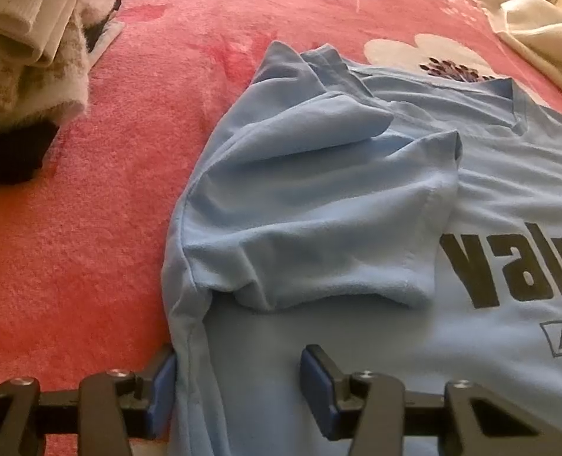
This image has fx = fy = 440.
Which one is closer up, pixel (286, 116) or pixel (476, 65)? Answer: pixel (286, 116)
Determine whether the blue T-shirt at (443, 215) is located at a distance greater than 10 centimeters from the camera. Answer: Yes.
Measure how far pixel (2, 356) and the blue T-shirt at (443, 215) are from each other. (Unit: cm) Leave out the unit. Answer: 22.6
Estimate, in the real 3D scene, the distance from pixel (286, 116) to pixel (476, 65). (Unit: cm) Leave out the unit. Answer: 32.1
